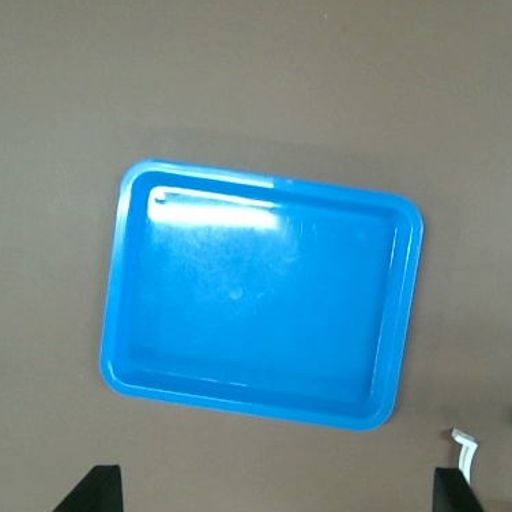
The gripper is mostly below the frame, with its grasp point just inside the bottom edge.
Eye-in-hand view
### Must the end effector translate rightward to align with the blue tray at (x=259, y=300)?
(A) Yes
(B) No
B

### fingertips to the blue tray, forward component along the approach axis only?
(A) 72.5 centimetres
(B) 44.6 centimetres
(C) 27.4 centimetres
B

